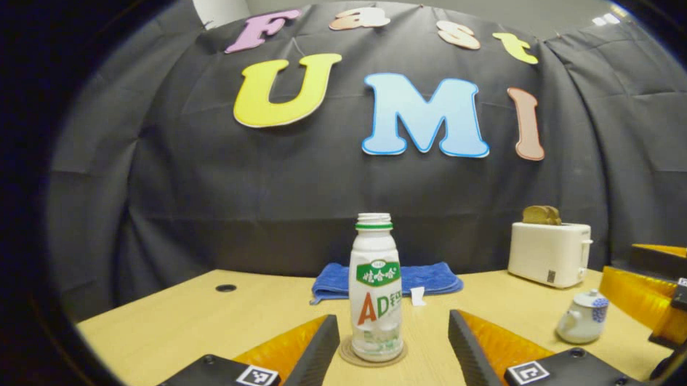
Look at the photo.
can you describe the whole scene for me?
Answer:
a light wooden table stands in front of a black cloth backdrop with big colourful letters on it. a white drink bottle is in the middle between the gripper's fingers, with a blue cloth behind it and a toaster and a small white pot off to the right. part of another orange and black gripper shows at the right edge.
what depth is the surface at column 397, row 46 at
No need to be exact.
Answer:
669 millimetres
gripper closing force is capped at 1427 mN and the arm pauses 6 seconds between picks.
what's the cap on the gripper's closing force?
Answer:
the closing force is capped at 1427 mN.
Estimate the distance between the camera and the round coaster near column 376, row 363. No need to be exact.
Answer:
215 millimetres
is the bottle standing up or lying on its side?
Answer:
it's standing upright.
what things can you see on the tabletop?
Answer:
a bottle on a coaster, a blue cloth, a toaster with bread, a small white lidded pot and a little white tag or paper
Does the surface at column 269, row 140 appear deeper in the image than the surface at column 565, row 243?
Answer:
yep
